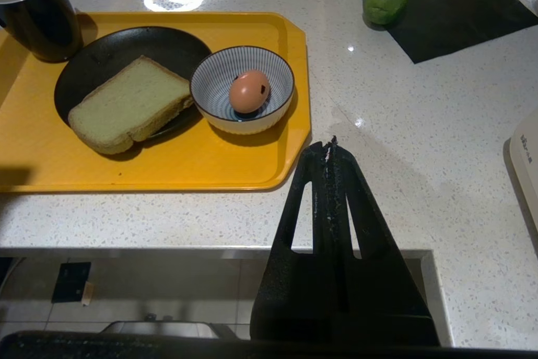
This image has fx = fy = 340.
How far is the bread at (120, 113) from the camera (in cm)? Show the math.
True span: about 13.0 cm
Opposite edges: (83, 141), (174, 73)
Span in pixels = sqrt((174 - 83)^2 + (141 - 73)^2) = 114 px
Distance = focal length * true span / span in pixels = 340 * 13.0 / 114 = 38.8 cm
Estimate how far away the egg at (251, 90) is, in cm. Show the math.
True span: about 5.0 cm
Opposite edges: (229, 101), (268, 82)
Span in pixels = sqrt((268 - 229)^2 + (101 - 82)^2) = 43 px
Distance = focal length * true span / span in pixels = 340 * 5.0 / 43 = 39.5 cm
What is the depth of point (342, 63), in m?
0.466
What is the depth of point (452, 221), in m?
0.350
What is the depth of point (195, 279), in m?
1.164
